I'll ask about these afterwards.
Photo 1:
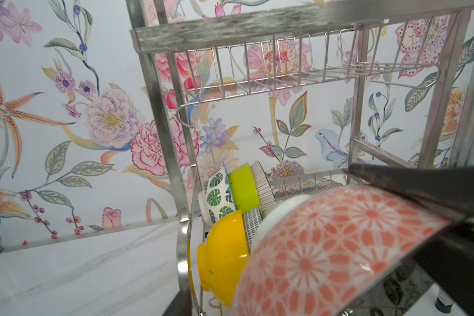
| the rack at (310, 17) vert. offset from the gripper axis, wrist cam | 4 in up |
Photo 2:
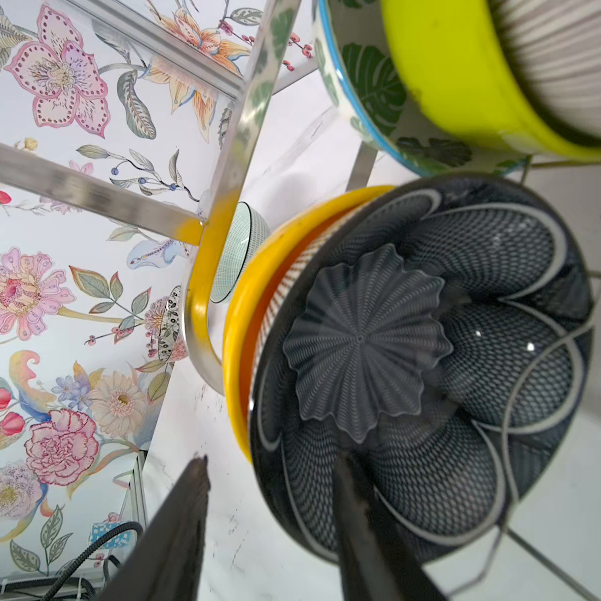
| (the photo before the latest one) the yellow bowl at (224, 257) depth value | 10 in |
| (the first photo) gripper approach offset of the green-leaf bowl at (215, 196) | 9 in |
